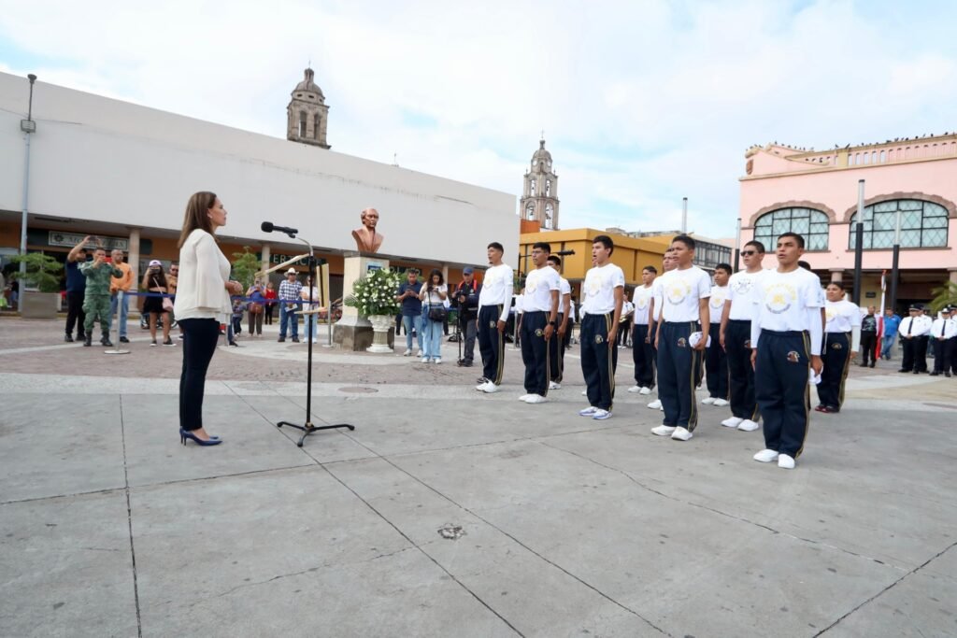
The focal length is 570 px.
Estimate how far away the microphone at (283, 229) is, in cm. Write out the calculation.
Edge pixels: (260, 225), (297, 233)
Real span across the view ≈ 30.5 cm
Span in the image = sqrt((297 - 260)^2 + (233 - 225)^2) = 38 px
Distance = focal length * real span / span in the image = 570 * 30.5 / 38 = 457.5 cm
